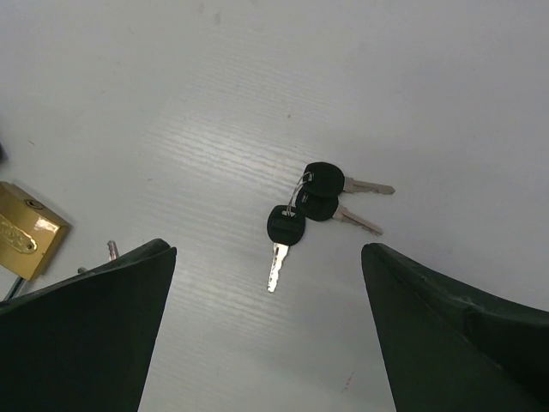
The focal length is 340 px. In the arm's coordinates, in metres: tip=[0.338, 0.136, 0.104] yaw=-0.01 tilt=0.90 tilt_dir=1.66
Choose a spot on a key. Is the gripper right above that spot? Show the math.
Key: pixel (285, 229)
Going straight down, the gripper lands at: (285, 233)
Error right in the picture ≈ 0.000 m
Error up in the picture ≈ 0.002 m
Picture right, in the arm's axes = (cos(yaw), sin(yaw)) = (cos(-0.01), sin(-0.01)) = (1.000, -0.010)
Picture up, in the arm's axes = (-sin(yaw), cos(yaw)) = (0.010, 1.000)
Move = error right × picture right + error up × picture up = 0.000 × (1.000, -0.010) + 0.002 × (0.010, 1.000) = (0.000, 0.002) m
New position = tip + move = (0.338, 0.136) + (0.000, 0.002) = (0.338, 0.138) m
Length of the move = √(0.000² + 0.002²) = 0.002 m
Lined up (within 0.02 m)? 0.002 < 0.02, so yes
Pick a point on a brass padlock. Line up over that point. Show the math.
Brass padlock: pixel (33, 232)
Going straight down, the gripper lands at: (285, 233)
Error right in the picture ≈ -0.190 m
Error up in the picture ≈ -0.001 m
Picture right, in the arm's axes = (cos(yaw), sin(yaw)) = (cos(-0.01), sin(-0.01)) = (1.000, -0.010)
Picture up, in the arm's axes = (-sin(yaw), cos(yaw)) = (0.010, 1.000)
Move = error right × picture right + error up × picture up = -0.190 × (1.000, -0.010) + (-0.001) × (0.010, 1.000) = (-0.190, 0.001) m
New position = tip + move = (0.338, 0.136) + (-0.190, 0.001) = (0.148, 0.137) m
Length of the move = √((-0.190)² + 0.001²) = 0.190 m
Lined up before the move (within 0.02 m)? 0.190 ≥ 0.02, so no
